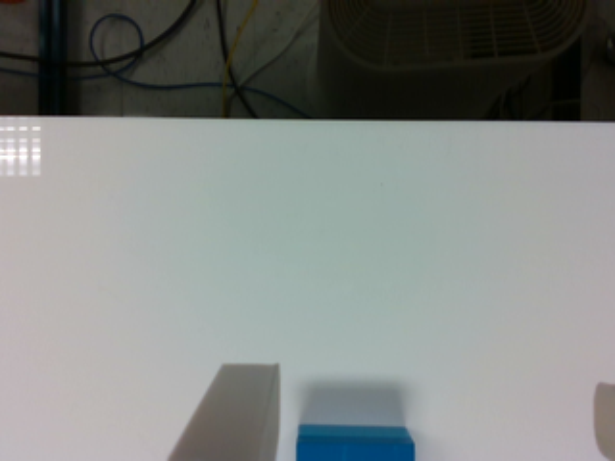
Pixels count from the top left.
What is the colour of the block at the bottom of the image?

Bright blue.

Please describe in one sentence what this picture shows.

The picture shows a smooth work surface seen from above, with a block between the parts of a gripper at the bottom, and loose cables and a ridged plastic container on the floor beyond the far edge.

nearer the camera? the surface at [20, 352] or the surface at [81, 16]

The surface at [20, 352].

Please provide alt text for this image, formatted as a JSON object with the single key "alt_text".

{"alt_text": "View from a gripper above a plain white surface, with a block at the lower edge and cables on the floor beyond."}

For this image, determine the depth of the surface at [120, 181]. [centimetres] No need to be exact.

Roughly 37cm.

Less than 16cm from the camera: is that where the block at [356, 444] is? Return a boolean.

False

